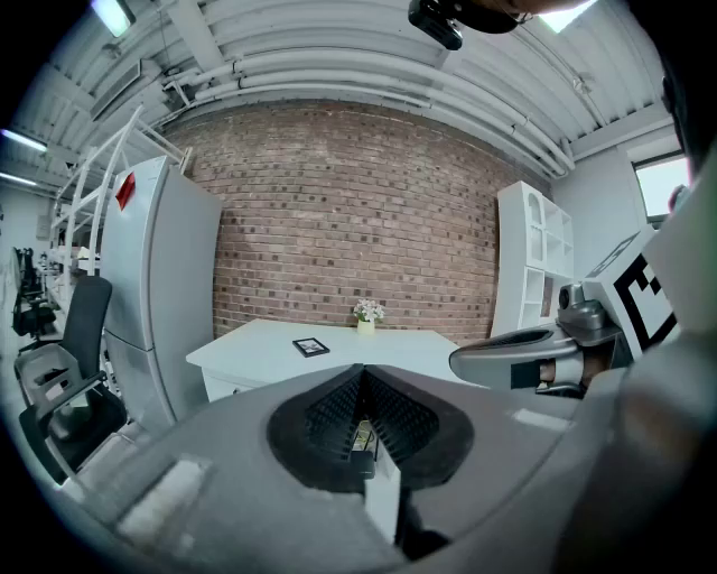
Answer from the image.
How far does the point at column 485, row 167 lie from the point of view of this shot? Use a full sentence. Along the camera's viewing axis, the point at column 485, row 167 is 114.5 cm out.
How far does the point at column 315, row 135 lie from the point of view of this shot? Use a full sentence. Along the camera's viewing axis, the point at column 315, row 135 is 97.3 cm out.
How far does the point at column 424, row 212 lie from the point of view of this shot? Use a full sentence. Along the camera's viewing axis, the point at column 424, row 212 is 109.3 cm out.
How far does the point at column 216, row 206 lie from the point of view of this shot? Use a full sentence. Along the camera's viewing axis, the point at column 216, row 206 is 81.7 cm out.
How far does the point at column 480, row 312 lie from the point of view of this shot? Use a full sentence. Along the camera's viewing axis, the point at column 480, row 312 is 118.9 cm out.
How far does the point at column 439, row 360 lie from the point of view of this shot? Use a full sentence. Along the camera's viewing axis, the point at column 439, row 360 is 66.1 cm out.
